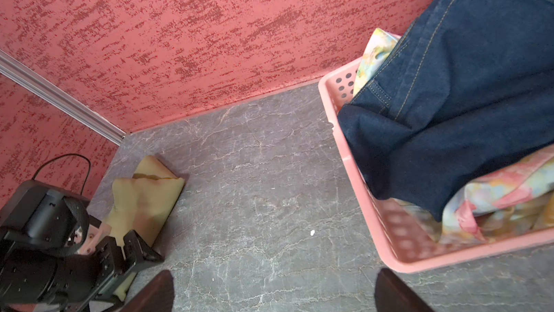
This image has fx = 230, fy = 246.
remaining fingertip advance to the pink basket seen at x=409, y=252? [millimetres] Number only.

124

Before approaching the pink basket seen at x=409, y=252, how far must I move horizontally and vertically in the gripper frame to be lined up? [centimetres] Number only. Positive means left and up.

-15.4, -12.1

